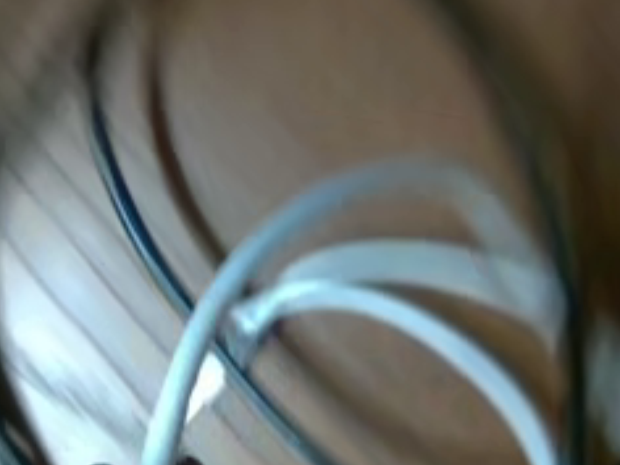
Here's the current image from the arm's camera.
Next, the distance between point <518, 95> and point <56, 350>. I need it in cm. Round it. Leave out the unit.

12

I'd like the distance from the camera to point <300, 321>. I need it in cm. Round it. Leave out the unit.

19

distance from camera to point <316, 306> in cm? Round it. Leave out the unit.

19

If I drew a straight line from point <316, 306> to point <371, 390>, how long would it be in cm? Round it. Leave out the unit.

2

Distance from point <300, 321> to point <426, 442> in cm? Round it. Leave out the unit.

4

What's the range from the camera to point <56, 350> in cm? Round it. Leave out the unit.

20

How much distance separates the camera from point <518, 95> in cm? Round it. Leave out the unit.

18

